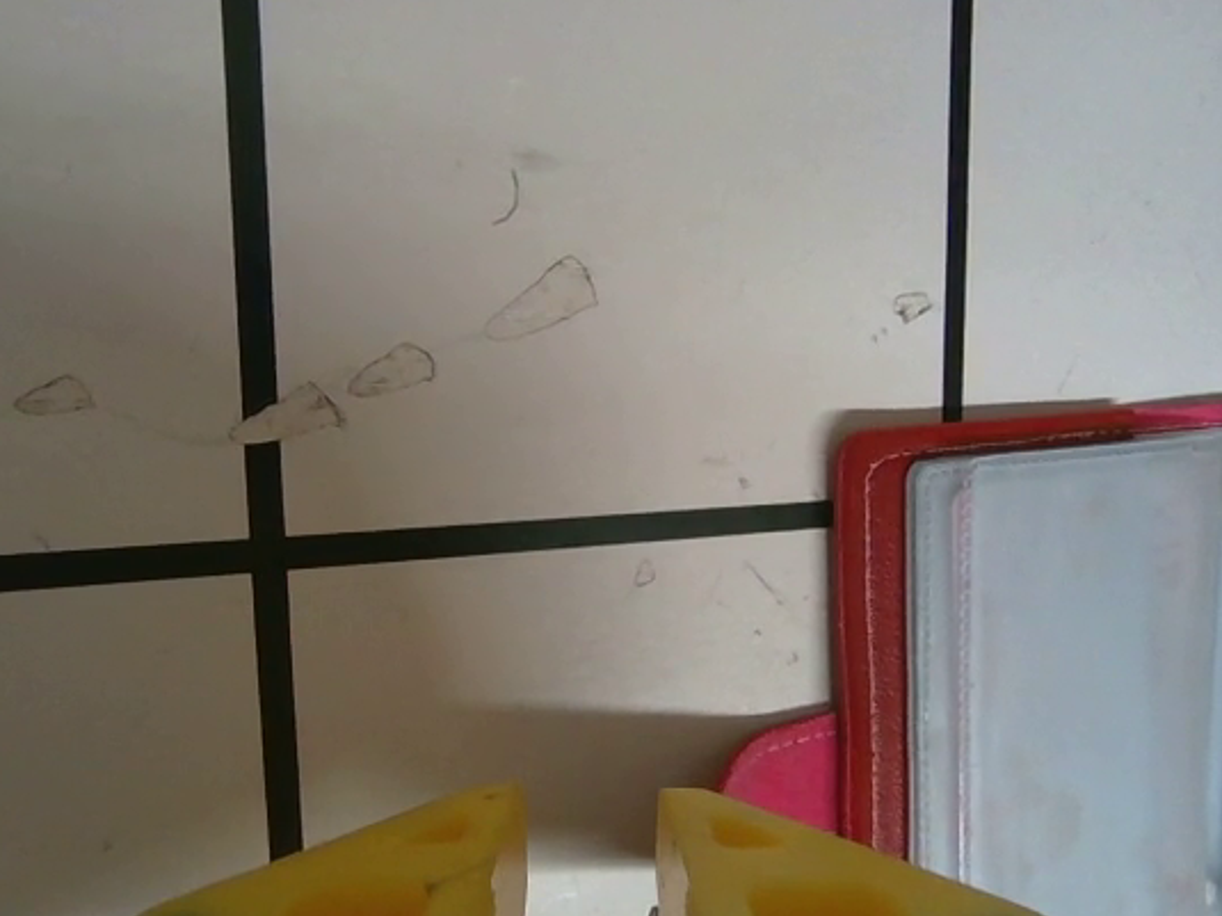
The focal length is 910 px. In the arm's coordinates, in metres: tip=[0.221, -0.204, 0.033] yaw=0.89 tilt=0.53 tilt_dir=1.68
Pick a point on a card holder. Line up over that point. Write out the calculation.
Card holder: pixel (1113, 645)
Where the gripper would land: (514, 747)
Gap right in the image ~ 0.097 m
Gap up in the image ~ 0.006 m
Image right, in the arm's axes = (cos(yaw), sin(yaw)) = (cos(0.89), sin(0.89)) = (0.629, 0.777)
Image up, in the arm's axes = (-sin(yaw), cos(yaw)) = (-0.777, 0.629)
Move = gap right * image right + gap up * image up = 0.097 * (0.629, 0.777) + 0.006 * (-0.777, 0.629) = (0.056, 0.079) m
Target = tip + move = (0.221, -0.204) + (0.056, 0.079) = (0.277, -0.125) m
Length of the move = sqrt(0.056**2 + 0.079**2) = 0.097 m
Already lined up (within 0.02 m)? 0.097 >= 0.02, so no
